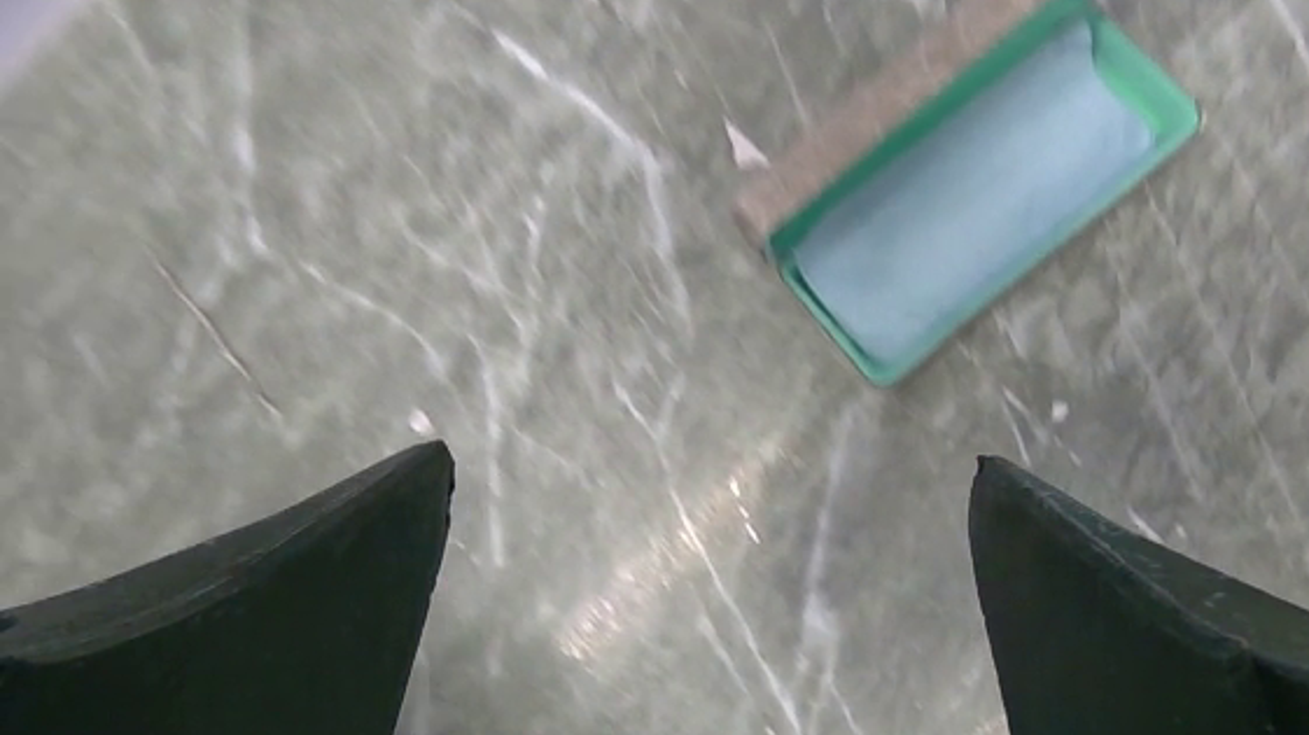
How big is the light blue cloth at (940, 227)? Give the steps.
Physical size: about 13.8 cm
Edges: (832, 313), (1113, 93)
Size in pixels = sqrt((1113 - 832)^2 + (313 - 93)^2) = 357 px
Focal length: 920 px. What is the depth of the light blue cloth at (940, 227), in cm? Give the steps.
Distance from the camera = focal length * physical size / size in pixels = 920 * 13.8 / 357 = 35.6 cm
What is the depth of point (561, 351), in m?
0.378
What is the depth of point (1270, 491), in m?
0.332
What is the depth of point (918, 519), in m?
0.350
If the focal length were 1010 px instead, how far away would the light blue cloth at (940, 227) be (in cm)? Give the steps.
Distance from the camera = focal length * physical size / size in pixels = 1010 * 13.8 / 357 = 39.0 cm
